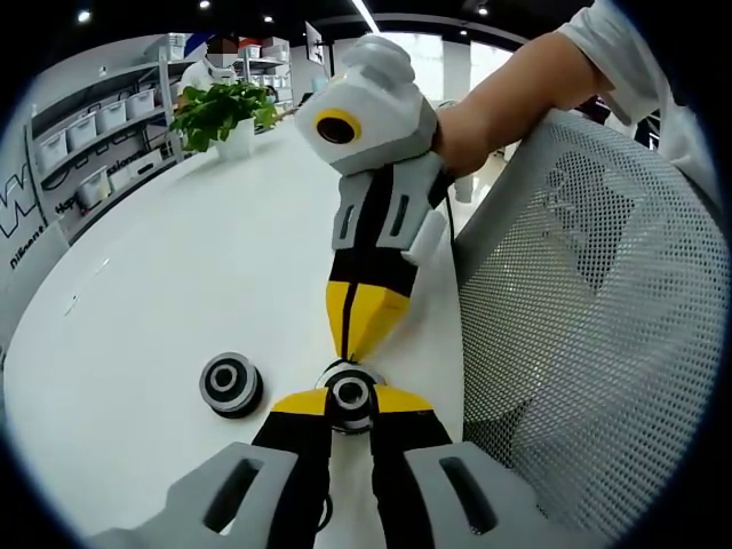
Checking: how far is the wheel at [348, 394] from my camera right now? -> About 12.5cm
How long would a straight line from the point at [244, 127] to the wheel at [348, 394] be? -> About 80.4cm
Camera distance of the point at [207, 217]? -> About 33.0cm
